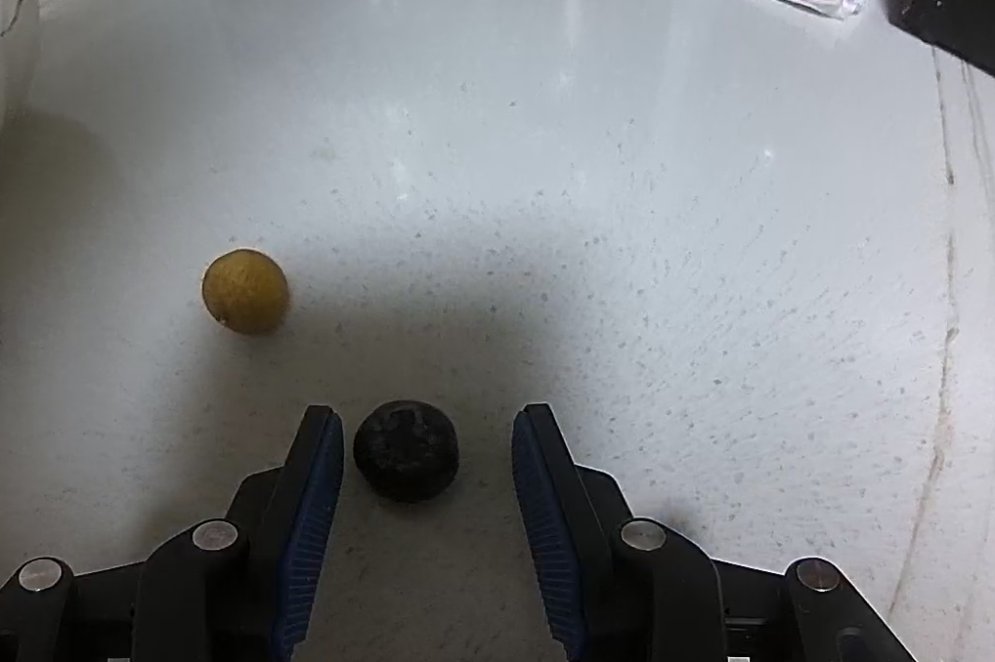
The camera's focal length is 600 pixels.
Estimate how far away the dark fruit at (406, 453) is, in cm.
12.4
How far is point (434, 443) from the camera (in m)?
0.118
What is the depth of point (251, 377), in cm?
14.6
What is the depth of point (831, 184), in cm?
17.3
